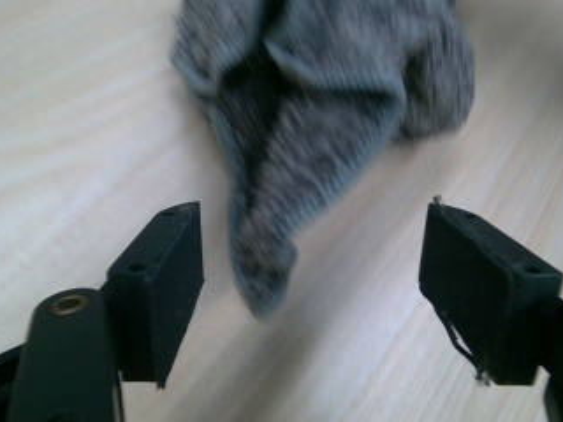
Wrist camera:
The image puts the cloth located at (321, 113) at a depth of 14.2 cm.
The camera is separated from the point at (359, 257) by 16.2 cm.
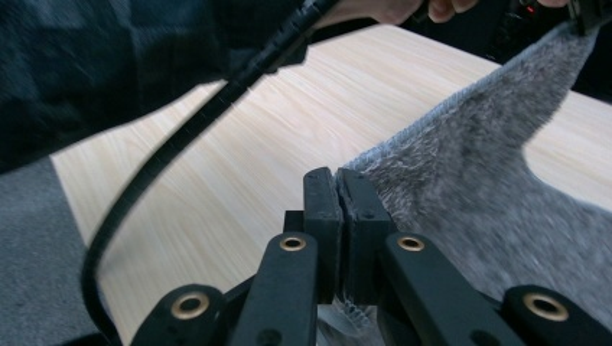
The image puts the point at (503, 218) at a depth of 27.4 cm.
The camera is separated from the point at (589, 123) by 39.5 cm.
